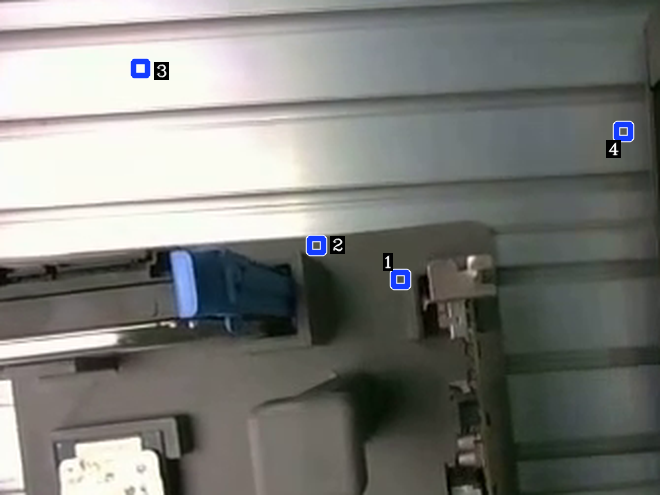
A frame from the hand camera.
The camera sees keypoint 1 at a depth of 346 millimeters.
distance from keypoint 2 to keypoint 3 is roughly 113 millimeters
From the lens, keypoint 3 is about 375 millimeters away.
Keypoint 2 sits 353 millimeters from the camera.
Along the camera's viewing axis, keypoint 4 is 341 millimeters out.
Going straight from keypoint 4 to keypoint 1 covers 120 millimeters.
